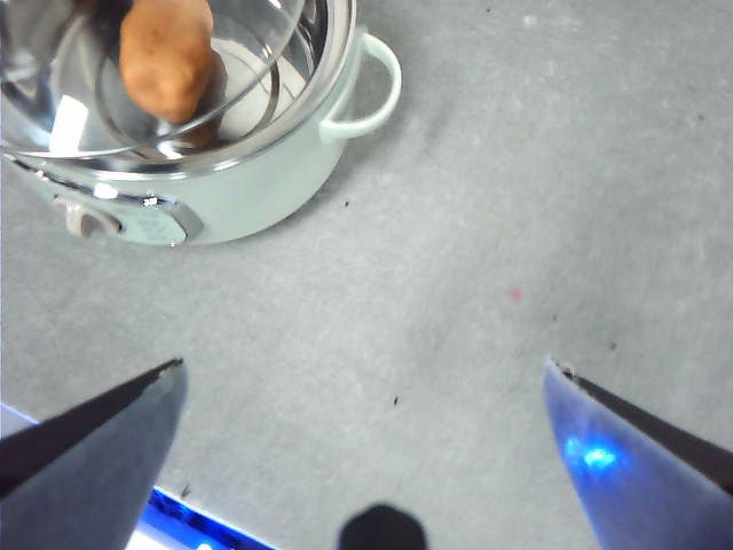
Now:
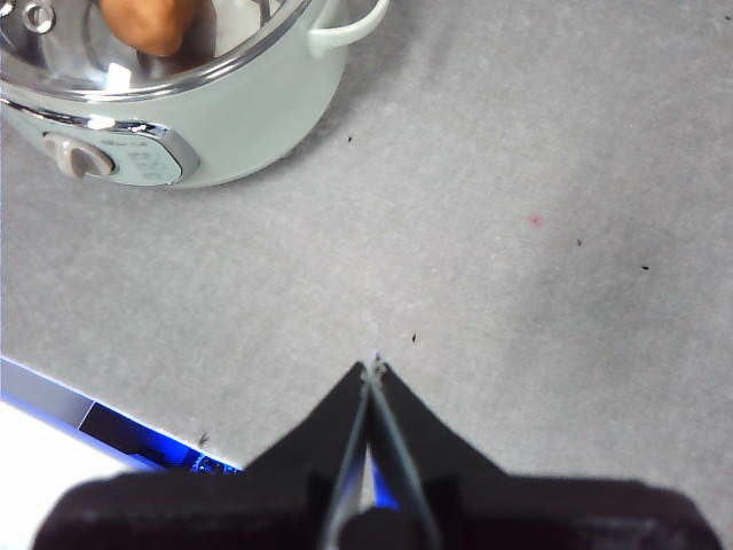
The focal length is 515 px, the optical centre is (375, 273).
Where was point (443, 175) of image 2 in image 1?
[433, 245]
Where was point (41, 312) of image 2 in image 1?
[32, 355]
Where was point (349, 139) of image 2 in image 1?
[346, 203]
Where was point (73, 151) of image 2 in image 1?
[84, 216]
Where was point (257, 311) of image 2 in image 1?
[246, 366]
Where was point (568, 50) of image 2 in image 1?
[555, 135]
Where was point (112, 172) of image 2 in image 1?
[118, 232]
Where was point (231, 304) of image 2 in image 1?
[222, 358]
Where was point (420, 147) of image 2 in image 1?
[413, 216]
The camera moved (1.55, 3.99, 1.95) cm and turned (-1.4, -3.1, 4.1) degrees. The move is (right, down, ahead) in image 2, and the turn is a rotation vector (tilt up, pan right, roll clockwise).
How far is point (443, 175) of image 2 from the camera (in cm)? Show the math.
In image 1: (433, 245)
Lens distortion: small
Corrected for the turn = (433, 245) rotated by (1.4, 3.1, -4.1) degrees = (459, 227)
Parallax in y = 227 - 175 = 52 px
Pixels from centre = 227 - 273 = -46 px
Depth = (focal length * move down - pixels from centre * move ahead) / parallax = (515 * 3.99 - (-46) * 1.95) / 52 = (2054.85 - (-89.7)) / 52 = 2144.55 / 52 = 41.2 cm
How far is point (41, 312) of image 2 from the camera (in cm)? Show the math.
In image 1: (32, 355)
Lens distortion: small
Corrected for the turn = (32, 355) rotated by (1.4, 3.1, -4.1) degrees = (78, 362)
Parallax in y = 362 - 312 = 50 px
Pixels from centre = 362 - 273 = 89 px
Depth = (focal length * move down - pixels from centre * move ahead) / parallax = (515 * 3.99 - 89 * 1.95) / 50 = (2054.85 - 173.55) / 50 = 1881.3 / 50 = 37.6 cm
